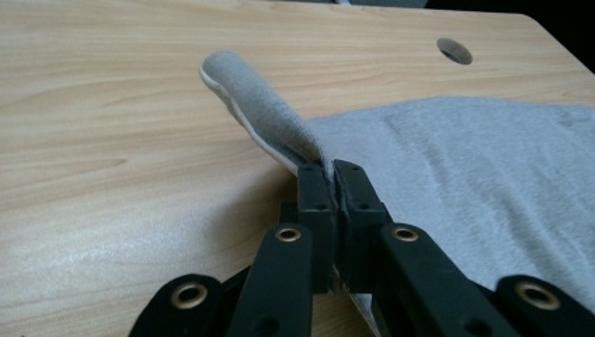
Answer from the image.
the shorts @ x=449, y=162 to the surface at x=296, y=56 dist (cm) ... 17
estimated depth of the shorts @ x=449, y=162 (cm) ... 26
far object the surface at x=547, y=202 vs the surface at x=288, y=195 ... surface at x=547, y=202
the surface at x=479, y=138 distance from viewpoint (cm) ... 28
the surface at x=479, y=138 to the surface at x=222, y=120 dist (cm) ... 23
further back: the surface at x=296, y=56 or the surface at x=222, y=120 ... surface at x=296, y=56
